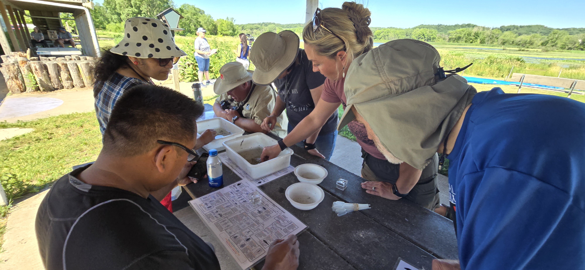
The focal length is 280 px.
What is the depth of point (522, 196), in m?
0.566
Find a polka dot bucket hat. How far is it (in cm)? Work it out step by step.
Location: (147, 40)
Opposite edges: (124, 36), (186, 54)
Size in the image = sqrt((186 - 124)^2 + (54 - 36)^2) = 65 px
True size ≈ 31.1 cm
Depth = focal length * true size / size in the image = 280 * 31.1 / 65 = 134.0 cm
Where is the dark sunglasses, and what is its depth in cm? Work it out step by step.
Location: (188, 151)
Opposite edges: (158, 140), (198, 158)
Size in the image = sqrt((198 - 158)^2 + (158 - 140)^2) = 44 px
True size ≈ 14.0 cm
Depth = focal length * true size / size in the image = 280 * 14.0 / 44 = 89.1 cm
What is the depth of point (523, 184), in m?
0.569
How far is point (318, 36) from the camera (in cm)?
123.4
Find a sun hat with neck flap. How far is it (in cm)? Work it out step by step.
Location: (405, 99)
Opposite edges: (360, 55), (445, 138)
Size in the image = sqrt((445 - 360)^2 + (138 - 55)^2) = 119 px
True size ≈ 31.1 cm
Depth = focal length * true size / size in the image = 280 * 31.1 / 119 = 73.2 cm
